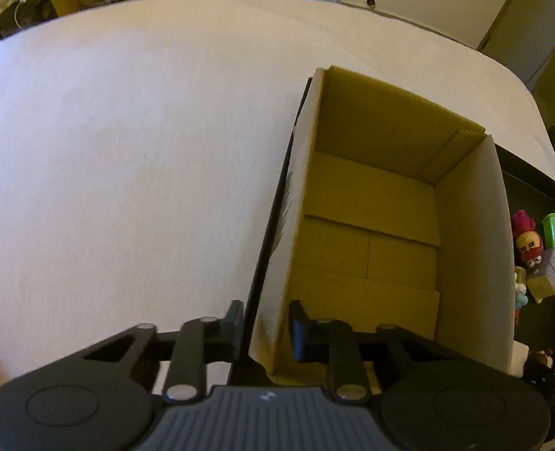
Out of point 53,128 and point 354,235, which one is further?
point 53,128

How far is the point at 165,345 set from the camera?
0.09 meters

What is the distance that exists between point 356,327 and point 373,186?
12.4cm

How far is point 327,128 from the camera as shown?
0.23m

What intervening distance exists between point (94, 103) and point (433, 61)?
1.632 ft

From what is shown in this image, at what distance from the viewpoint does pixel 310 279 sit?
22.1 centimetres

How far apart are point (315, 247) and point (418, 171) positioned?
12.6cm

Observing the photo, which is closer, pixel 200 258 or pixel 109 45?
pixel 200 258

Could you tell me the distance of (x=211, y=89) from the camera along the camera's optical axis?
29.9 centimetres

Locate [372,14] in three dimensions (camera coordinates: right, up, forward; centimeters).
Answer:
(17.2, 37.7, 39.6)

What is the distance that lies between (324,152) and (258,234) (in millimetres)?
97

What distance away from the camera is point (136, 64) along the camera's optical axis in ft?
1.03

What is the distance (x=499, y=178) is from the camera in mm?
172

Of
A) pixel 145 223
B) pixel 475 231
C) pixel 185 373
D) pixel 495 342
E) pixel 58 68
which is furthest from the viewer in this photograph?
pixel 58 68

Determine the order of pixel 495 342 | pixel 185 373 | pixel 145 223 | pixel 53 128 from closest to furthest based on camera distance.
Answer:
pixel 185 373 < pixel 495 342 < pixel 145 223 < pixel 53 128

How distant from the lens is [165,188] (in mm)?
250

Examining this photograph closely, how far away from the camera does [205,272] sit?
225 mm

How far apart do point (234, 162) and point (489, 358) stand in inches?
10.40

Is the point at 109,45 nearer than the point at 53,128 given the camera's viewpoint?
No

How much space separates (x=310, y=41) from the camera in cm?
34.6

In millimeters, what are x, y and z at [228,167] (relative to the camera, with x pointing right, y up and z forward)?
(-44, 54, 262)

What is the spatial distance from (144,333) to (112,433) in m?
0.05

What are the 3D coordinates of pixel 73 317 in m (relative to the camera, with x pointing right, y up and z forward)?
(-0.180, -0.080, 0.200)
